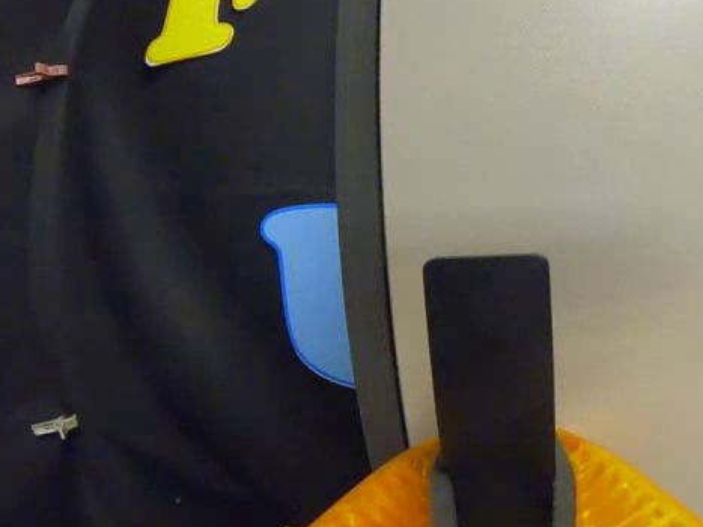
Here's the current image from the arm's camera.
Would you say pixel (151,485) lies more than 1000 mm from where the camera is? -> Nope.
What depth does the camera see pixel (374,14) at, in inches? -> 6.2 in or so.
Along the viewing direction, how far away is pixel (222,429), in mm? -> Maybe 721 mm.
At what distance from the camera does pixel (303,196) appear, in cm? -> Estimated at 66.8 cm.
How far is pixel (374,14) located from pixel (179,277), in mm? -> About 634 mm, straight-line.
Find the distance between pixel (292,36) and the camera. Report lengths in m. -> About 0.650 m from the camera.
